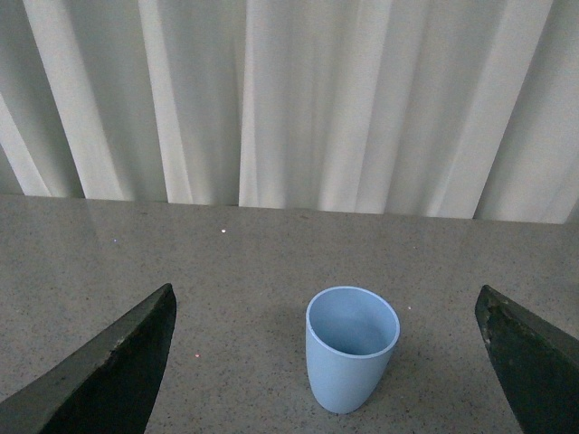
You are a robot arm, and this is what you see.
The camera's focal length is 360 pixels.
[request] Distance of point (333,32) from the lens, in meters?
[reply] 0.517 m.
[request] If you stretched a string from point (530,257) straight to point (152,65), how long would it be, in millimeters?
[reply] 652 mm.
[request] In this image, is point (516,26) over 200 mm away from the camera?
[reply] Yes.
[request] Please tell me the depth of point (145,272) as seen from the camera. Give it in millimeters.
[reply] 507 mm.
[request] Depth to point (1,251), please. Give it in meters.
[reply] 0.539 m.
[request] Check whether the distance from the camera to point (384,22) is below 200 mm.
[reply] No.
